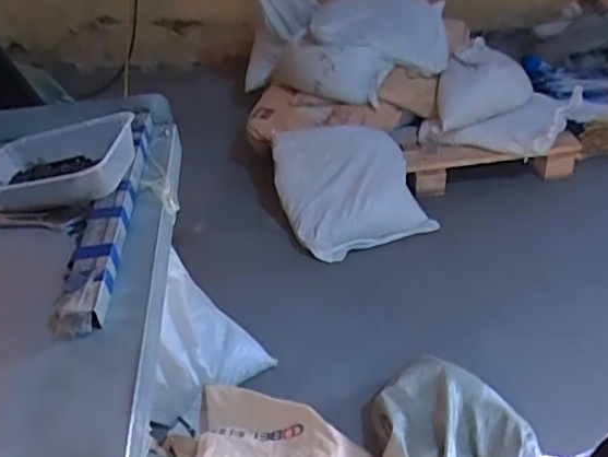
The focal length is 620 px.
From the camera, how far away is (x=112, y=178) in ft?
1.972

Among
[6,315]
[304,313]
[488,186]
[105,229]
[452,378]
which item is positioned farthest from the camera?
[488,186]

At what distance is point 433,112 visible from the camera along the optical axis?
2218 millimetres

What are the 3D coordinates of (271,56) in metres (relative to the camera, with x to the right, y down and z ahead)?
(-0.133, -0.700, 2.518)

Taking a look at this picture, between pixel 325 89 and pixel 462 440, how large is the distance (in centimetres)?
126.1

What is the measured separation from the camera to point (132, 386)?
16.95 inches

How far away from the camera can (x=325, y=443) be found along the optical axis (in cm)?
123.3

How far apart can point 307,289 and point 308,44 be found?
0.825 meters

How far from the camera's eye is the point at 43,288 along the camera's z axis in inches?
20.61

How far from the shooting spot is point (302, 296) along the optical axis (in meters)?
1.818

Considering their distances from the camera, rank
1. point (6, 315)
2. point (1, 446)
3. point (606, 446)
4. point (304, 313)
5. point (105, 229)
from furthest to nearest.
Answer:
1. point (304, 313)
2. point (105, 229)
3. point (6, 315)
4. point (1, 446)
5. point (606, 446)

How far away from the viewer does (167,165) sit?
0.667 meters

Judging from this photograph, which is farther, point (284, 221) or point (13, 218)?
point (284, 221)

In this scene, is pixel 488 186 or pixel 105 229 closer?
pixel 105 229

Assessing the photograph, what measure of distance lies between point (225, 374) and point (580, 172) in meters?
1.507

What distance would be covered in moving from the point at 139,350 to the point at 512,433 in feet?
3.297

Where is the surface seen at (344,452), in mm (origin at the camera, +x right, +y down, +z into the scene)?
(80, 442, 1220)

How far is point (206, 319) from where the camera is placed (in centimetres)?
145.8

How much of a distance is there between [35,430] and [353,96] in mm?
1810

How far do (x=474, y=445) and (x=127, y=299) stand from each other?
985 mm

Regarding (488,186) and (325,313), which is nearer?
(325,313)

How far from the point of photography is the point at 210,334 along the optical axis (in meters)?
1.454

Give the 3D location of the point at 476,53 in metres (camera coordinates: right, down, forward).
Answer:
(0.604, -0.614, 2.140)
